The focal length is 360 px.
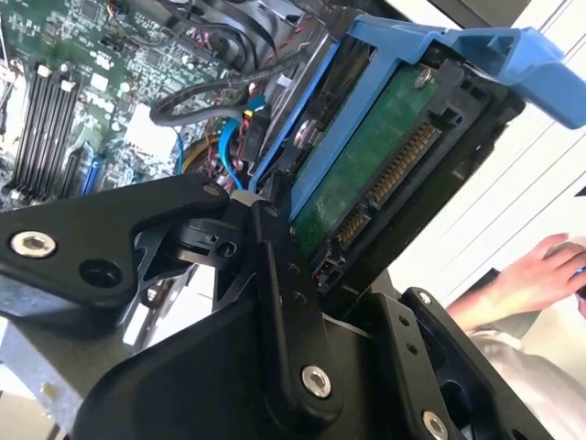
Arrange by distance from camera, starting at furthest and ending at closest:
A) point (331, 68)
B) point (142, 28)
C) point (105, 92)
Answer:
1. point (105, 92)
2. point (142, 28)
3. point (331, 68)

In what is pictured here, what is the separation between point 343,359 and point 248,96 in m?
0.276

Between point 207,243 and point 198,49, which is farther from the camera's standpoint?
point 198,49

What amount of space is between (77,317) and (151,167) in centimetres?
33.8

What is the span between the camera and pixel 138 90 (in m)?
0.338

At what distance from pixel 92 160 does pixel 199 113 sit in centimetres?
24.0

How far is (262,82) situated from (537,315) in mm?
900

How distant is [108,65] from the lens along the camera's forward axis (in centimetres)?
32.5

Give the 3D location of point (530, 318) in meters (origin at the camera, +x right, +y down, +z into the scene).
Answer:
(0.574, 0.240, 0.862)

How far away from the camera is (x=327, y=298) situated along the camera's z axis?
0.113m

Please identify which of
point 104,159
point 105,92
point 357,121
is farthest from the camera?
point 104,159

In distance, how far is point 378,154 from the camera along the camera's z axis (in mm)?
103

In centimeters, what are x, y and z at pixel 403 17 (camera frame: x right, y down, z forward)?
(5.6, -10.1, 18.1)

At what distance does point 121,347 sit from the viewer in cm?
6.8

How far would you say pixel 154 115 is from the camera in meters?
0.192

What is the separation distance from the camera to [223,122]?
0.331m

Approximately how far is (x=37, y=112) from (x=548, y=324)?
147.4cm

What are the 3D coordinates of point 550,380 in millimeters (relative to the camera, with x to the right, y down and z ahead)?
(591, 371, 819)

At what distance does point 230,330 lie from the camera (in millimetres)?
75

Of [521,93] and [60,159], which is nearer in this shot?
[521,93]

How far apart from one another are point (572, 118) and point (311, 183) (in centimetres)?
7.5

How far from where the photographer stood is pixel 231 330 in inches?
2.96

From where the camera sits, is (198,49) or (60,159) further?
(60,159)
